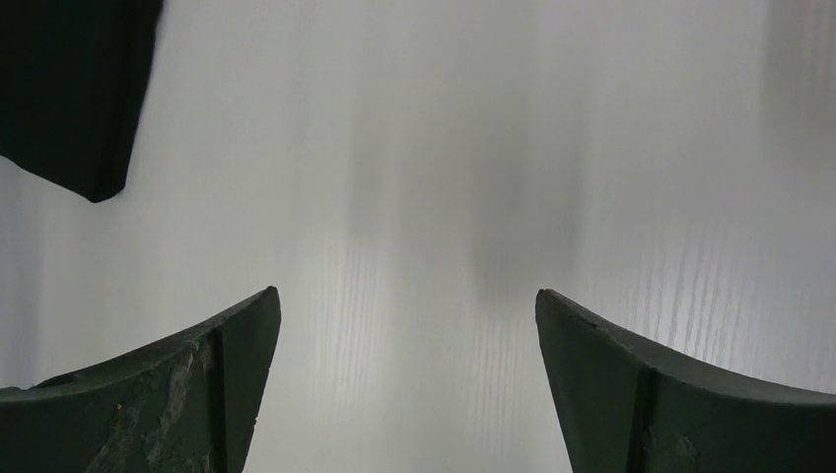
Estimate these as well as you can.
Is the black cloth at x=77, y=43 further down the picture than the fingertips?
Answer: no
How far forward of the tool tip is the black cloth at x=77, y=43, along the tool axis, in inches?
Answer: around 11.6 in
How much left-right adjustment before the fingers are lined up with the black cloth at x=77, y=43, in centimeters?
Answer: left: 29.8 cm
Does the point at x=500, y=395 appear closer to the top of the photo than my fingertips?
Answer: no
